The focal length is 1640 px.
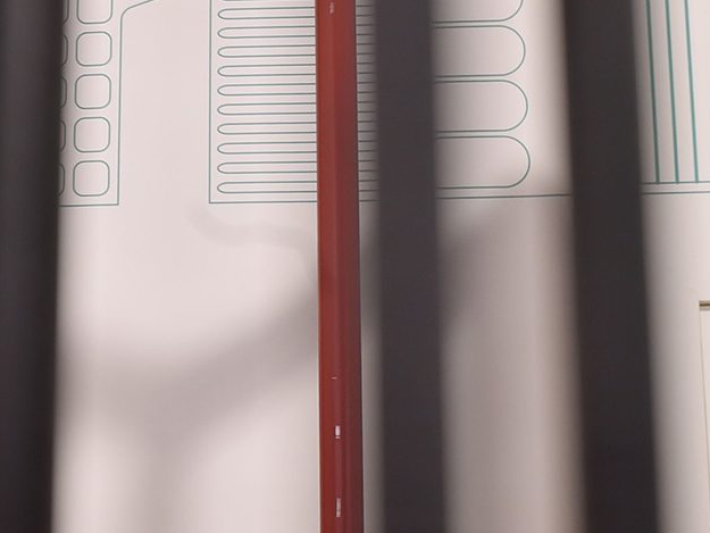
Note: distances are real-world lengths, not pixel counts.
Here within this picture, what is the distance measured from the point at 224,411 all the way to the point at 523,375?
52 centimetres

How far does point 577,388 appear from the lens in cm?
204

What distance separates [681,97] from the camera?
2920 mm

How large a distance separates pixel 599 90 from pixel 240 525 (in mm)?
1004

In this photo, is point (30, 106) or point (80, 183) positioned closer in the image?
point (30, 106)

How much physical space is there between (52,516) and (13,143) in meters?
0.45

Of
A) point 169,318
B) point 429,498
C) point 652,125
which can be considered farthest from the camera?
point 169,318

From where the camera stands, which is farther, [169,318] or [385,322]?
[169,318]

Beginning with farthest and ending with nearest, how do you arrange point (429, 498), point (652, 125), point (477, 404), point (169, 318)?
point (169, 318) > point (652, 125) > point (477, 404) > point (429, 498)

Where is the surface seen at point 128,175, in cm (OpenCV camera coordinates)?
(-40, -16, 287)

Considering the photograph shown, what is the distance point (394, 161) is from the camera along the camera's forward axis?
1638mm

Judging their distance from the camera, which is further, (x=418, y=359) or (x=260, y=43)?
(x=260, y=43)

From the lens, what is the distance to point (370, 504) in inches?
64.5

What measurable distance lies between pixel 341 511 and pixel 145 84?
1396 millimetres

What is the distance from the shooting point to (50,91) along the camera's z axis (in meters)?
2.02

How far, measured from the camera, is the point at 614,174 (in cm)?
209

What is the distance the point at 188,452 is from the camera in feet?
8.98

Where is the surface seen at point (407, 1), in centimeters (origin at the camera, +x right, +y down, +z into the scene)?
(5, -26, 167)

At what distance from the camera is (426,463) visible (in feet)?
5.24

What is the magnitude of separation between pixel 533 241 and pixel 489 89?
1.13 feet

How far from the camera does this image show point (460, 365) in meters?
1.71

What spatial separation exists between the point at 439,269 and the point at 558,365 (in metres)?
0.65

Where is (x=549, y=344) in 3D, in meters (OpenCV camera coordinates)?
(0.28, 0.12, 2.42)
